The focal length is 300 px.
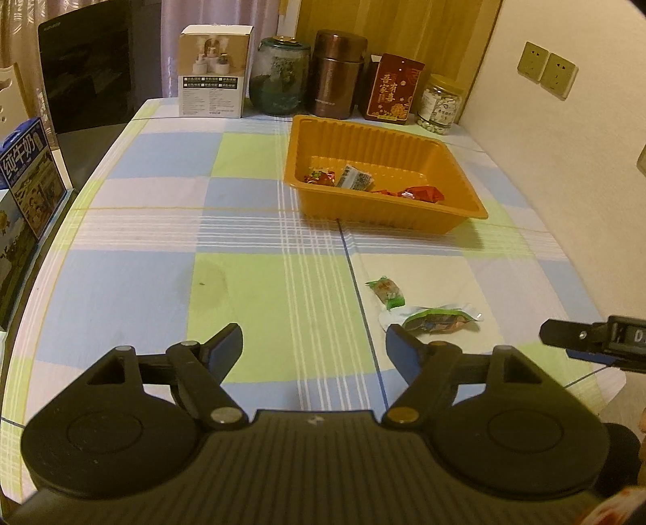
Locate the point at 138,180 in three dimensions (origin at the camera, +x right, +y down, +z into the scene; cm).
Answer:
(-26.6, -11.3, 38.8)

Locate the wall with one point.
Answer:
(565, 162)

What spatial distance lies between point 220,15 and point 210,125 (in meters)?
1.04

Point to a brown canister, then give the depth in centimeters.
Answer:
[337, 73], 54.5 centimeters

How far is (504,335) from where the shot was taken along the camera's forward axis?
31.1 centimetres

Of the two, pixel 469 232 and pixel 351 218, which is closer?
pixel 351 218

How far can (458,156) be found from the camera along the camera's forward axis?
61.9 cm

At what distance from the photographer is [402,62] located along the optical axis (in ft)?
1.77

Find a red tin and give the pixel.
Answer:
(392, 89)

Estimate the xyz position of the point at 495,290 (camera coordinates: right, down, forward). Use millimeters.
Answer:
(247, 47, 360)

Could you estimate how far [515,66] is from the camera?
20.04 inches

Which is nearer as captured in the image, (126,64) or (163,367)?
(163,367)

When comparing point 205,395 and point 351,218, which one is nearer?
point 205,395

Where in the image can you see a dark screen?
(85, 73)

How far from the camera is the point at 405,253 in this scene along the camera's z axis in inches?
14.86

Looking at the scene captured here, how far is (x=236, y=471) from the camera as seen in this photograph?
0.04 metres

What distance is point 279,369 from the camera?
10.06 inches

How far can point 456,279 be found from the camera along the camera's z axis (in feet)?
1.19

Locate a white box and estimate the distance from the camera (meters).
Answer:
(214, 73), 0.475 meters

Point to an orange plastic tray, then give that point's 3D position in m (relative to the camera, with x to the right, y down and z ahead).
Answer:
(468, 208), at (0.217, -0.067, 0.386)

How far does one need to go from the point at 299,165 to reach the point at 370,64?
0.38m

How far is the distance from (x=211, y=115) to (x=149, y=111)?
0.16 m

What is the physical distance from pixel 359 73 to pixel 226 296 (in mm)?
548
